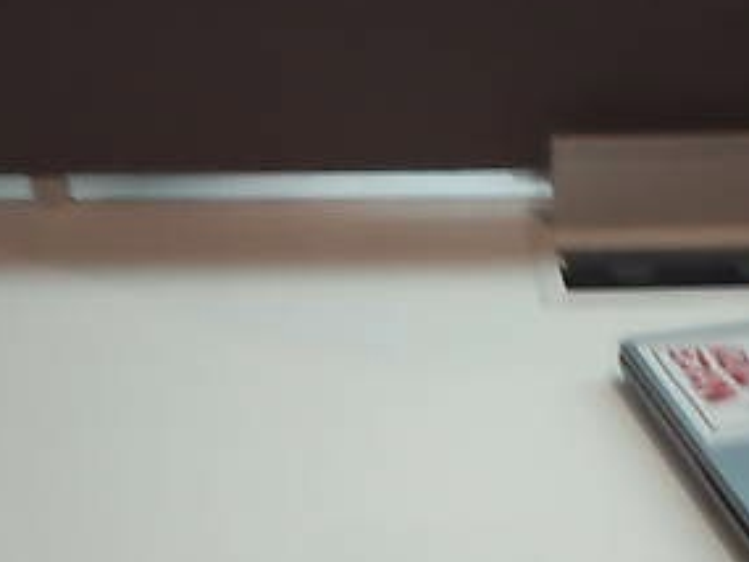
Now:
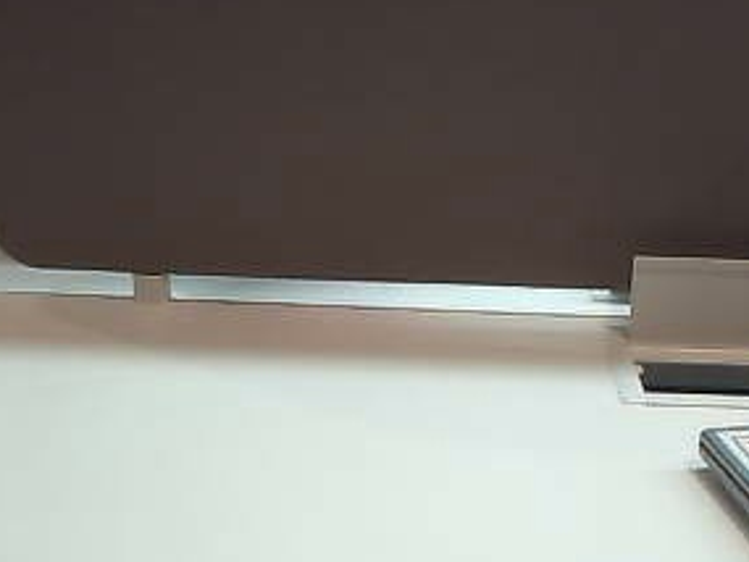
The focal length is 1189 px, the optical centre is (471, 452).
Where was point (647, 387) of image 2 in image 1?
[569, 282]
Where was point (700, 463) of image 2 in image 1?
[620, 376]
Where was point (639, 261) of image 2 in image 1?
[557, 142]
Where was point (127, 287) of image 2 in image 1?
[25, 190]
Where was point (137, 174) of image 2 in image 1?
[20, 75]
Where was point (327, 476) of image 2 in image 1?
[243, 414]
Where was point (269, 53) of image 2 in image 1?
out of view
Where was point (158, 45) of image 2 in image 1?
out of view
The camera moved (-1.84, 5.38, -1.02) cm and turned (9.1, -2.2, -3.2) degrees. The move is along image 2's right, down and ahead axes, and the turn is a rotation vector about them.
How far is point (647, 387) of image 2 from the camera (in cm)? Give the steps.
In image 1: (569, 282)
Lens distortion: small
Without the rotation = (569, 282) rotated by (-9.1, 2.2, 3.2) degrees = (618, 479)
Disparity in y = 479 − 387 = 92 px
Pixels from centre = 479 − 452 = 27 px
Depth = (focal length × move down − pixels from centre × move ahead) ÷ disparity = (1189 × 5.38 − 27 × (-1.02)) ÷ 92 = (6396.82 − (-27.54)) ÷ 92 = 6424.36 ÷ 92 = 69.8 cm
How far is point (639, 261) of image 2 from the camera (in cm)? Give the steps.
In image 1: (557, 142)
Lens distortion: small
Without the rotation = (557, 142) rotated by (-9.1, 2.2, 3.2) degrees = (612, 343)
Disparity in y = 343 − 261 = 82 px
Pixels from centre = 343 − 452 = -109 px
Depth = (focal length × move down − pixels from centre × move ahead) ÷ disparity = (1189 × 5.38 − (-109) × (-1.02)) ÷ 82 = (6396.82 − 111.18) ÷ 82 = 6285.64 ÷ 82 = 76.7 cm
